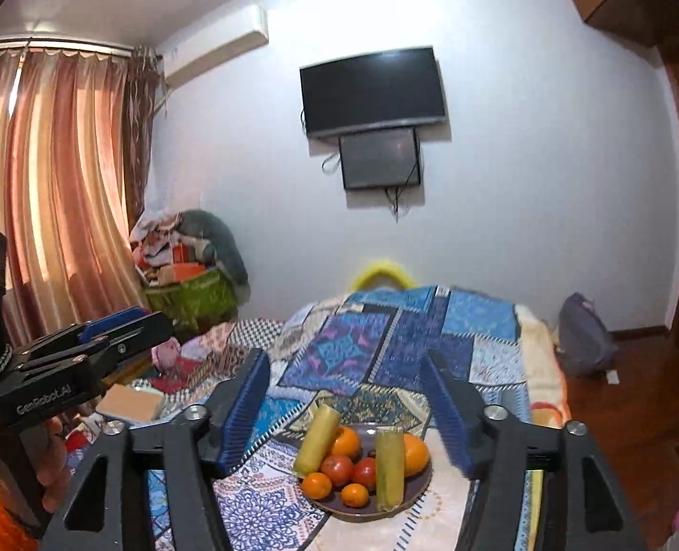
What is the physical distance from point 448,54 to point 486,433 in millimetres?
1703

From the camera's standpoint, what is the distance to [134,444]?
63 millimetres

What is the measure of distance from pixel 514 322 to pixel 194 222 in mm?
1759

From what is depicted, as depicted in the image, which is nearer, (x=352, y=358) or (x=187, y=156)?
(x=352, y=358)

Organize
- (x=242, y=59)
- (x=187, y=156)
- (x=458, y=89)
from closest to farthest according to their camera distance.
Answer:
(x=458, y=89) → (x=242, y=59) → (x=187, y=156)

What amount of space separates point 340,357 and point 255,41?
1.863 metres

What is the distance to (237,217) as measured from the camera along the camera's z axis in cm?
176.0

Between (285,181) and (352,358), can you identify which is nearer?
(352,358)

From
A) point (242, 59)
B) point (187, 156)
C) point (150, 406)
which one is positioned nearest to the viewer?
point (150, 406)

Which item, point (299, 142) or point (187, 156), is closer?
point (299, 142)

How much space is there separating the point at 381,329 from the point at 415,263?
89.3 cm

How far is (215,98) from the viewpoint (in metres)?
1.581

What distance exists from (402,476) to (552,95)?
1.761m

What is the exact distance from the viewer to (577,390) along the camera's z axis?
1.011 meters

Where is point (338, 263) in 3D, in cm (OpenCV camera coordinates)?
(-0.6, -6.8, 165.8)

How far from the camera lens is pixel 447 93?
48.12 inches

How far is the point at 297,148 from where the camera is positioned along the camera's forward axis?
153.3cm

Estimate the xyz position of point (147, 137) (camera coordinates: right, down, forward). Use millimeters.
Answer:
(-1457, -1064, 1714)

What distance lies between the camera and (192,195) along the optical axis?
182.0 centimetres

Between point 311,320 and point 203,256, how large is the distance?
1094mm

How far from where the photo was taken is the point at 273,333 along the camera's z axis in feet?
3.586

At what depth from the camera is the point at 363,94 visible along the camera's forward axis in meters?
1.282

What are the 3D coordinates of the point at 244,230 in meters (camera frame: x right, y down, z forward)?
(-0.593, -0.284, 1.768)
